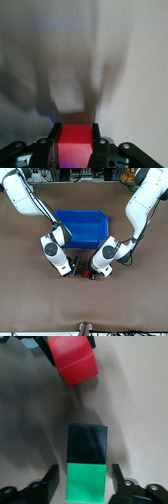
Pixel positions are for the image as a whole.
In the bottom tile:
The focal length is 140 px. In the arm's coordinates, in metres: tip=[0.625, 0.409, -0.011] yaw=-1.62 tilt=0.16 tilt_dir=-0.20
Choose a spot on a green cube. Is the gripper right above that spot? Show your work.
Green cube: pixel (86, 483)
Going straight down, the gripper lands at: (85, 469)
Offset right in the image: about 0.003 m
Offset up in the image: about 0.004 m
Image right, in the arm's axes = (cos(yaw), sin(yaw)) = (cos(-1.62), sin(-1.62)) = (-0.049, -0.999)
Image up, in the arm's axes = (-sin(yaw), cos(yaw)) = (0.999, -0.049)
Move = offset right * image right + offset up * image up = 0.003 * (-0.049, -0.999) + 0.004 * (0.999, -0.049) = (0.004, -0.003) m
Goal = tip + move = (0.625, 0.409) + (0.004, -0.003) = (0.629, 0.406) m
Length of the move = sqrt(0.004^2 + (-0.003)^2) = 0.005 m
Lined up (within 0.02 m)? 0.005 < 0.02, so yes
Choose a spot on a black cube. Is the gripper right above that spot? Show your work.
Black cube: pixel (87, 443)
Going straight down, the gripper lands at: (85, 469)
Offset right in the image: about 0.003 m
Offset up in the image: about 0.038 m
Image right, in the arm's axes = (cos(yaw), sin(yaw)) = (cos(-1.62), sin(-1.62)) = (-0.049, -0.999)
Image up, in the arm's axes = (-sin(yaw), cos(yaw)) = (0.999, -0.049)
Move = offset right * image right + offset up * image up = 0.003 * (-0.049, -0.999) + 0.038 * (0.999, -0.049) = (0.038, -0.005) m
Goal = tip + move = (0.625, 0.409) + (0.038, -0.005) = (0.663, 0.404) m
Length of the move = sqrt(0.038^2 + (-0.005)^2) = 0.038 m
Lined up (within 0.02 m)? 0.038 >= 0.02, so no
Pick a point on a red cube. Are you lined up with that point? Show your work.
Red cube: pixel (73, 357)
Going straight down, the gripper lands at: (85, 469)
Offset right in the image: about -0.008 m
Offset up in the image: about 0.112 m
Image right, in the arm's axes = (cos(yaw), sin(yaw)) = (cos(-1.62), sin(-1.62)) = (-0.049, -0.999)
Image up, in the arm's axes = (-sin(yaw), cos(yaw)) = (0.999, -0.049)
Move = offset right * image right + offset up * image up = -0.008 * (-0.049, -0.999) + 0.112 * (0.999, -0.049) = (0.112, 0.003) m
Goal = tip + move = (0.625, 0.409) + (0.112, 0.003) = (0.737, 0.412) m
Length of the move = sqrt(0.112^2 + 0.003^2) = 0.112 m
Lined up (within 0.02 m)? 0.112 >= 0.02, so no
